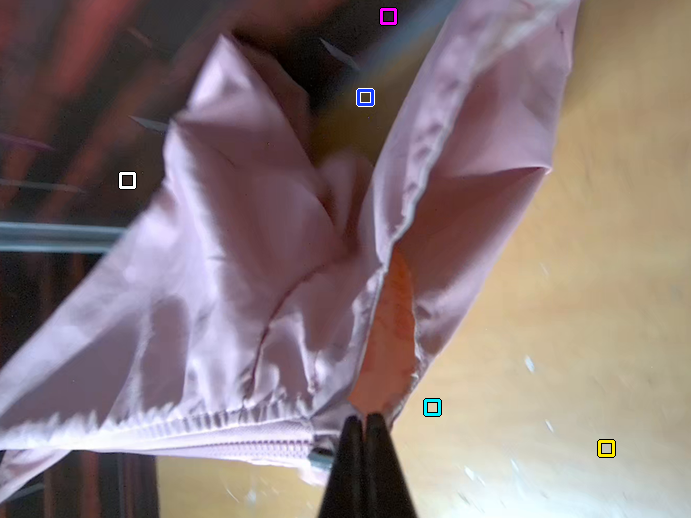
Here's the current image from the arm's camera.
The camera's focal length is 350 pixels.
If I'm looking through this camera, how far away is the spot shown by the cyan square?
344 millimeters
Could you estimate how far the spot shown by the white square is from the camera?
591 millimeters
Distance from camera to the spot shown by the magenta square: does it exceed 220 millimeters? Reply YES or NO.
YES
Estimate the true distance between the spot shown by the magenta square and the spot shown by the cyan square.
380 millimeters
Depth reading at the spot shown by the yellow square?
255 millimeters
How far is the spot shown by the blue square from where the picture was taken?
389 millimeters
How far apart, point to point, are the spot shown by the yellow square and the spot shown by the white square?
695 millimeters
